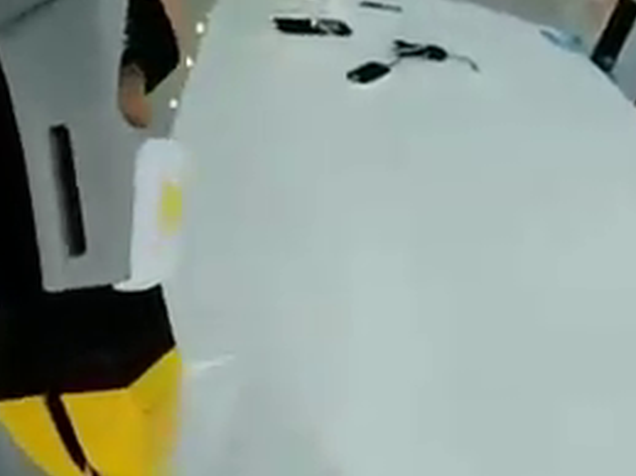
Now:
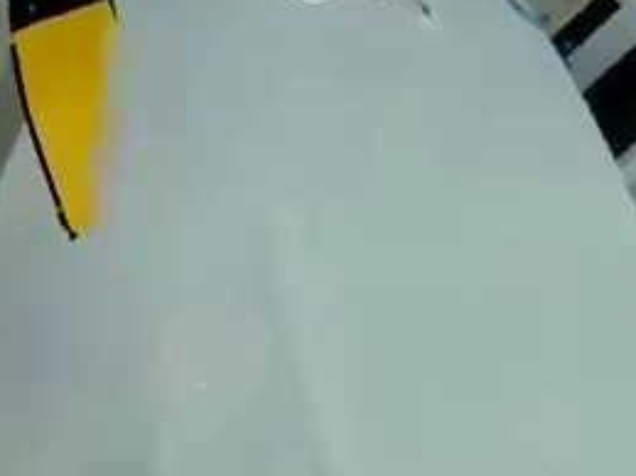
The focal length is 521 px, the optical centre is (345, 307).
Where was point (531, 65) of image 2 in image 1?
[582, 90]
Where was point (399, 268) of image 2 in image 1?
[521, 321]
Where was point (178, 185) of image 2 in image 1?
[298, 288]
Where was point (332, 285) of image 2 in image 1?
[465, 351]
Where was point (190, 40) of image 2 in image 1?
[268, 150]
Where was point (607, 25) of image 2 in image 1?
out of view
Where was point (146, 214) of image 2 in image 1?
[275, 321]
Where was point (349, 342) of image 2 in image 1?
[493, 400]
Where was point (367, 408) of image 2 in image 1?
[523, 459]
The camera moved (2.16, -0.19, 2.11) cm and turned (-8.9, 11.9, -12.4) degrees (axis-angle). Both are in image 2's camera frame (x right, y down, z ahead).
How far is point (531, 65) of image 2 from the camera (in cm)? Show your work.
In image 1: (582, 90)
Lens distortion: too large to triangulate
Depth ≈ 118.6 cm
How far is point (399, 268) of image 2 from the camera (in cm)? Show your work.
In image 1: (521, 321)
Lens distortion: too large to triangulate
Depth ≈ 57.6 cm
